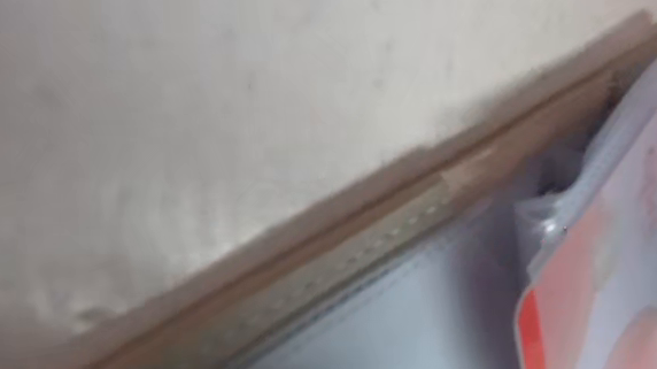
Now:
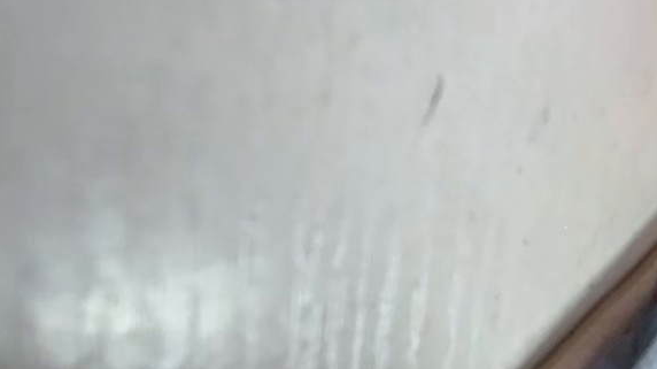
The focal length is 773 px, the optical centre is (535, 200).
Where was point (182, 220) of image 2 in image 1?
out of view
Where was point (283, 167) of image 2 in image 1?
out of view
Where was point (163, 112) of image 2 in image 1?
out of view
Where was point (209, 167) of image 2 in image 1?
out of view
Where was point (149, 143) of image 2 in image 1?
out of view
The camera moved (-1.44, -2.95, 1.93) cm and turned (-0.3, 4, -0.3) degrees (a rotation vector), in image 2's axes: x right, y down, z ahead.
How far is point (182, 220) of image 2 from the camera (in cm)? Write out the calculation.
Match in image 1: out of view, so can't triangulate
Depth: about 4.9 cm
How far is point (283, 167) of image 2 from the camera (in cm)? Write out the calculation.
Match in image 1: out of view, so can't triangulate
Depth: about 5.4 cm
